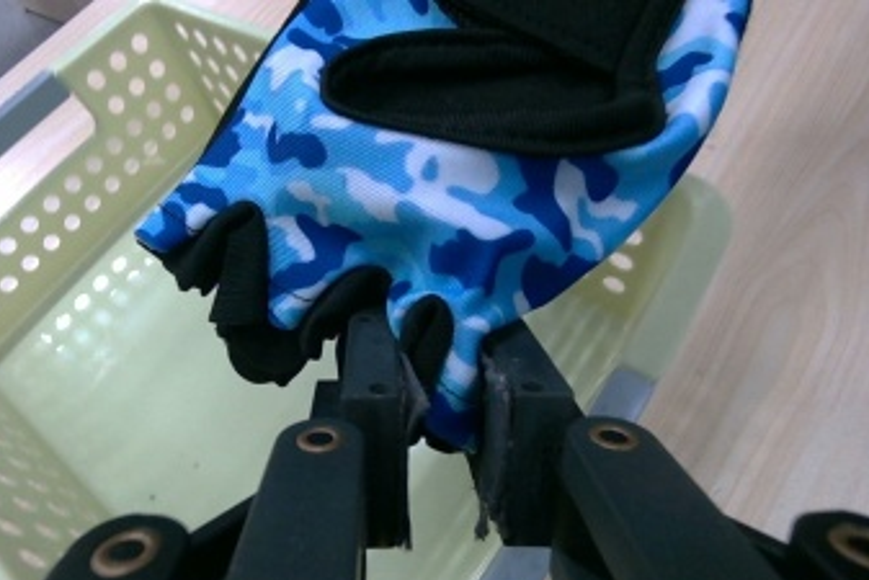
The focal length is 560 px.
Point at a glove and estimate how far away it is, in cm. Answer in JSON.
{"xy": [457, 137], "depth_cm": 8.3}
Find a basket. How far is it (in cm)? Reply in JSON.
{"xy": [58, 403], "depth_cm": 27.1}
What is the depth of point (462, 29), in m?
0.087
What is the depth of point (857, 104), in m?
0.265
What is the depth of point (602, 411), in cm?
14.1
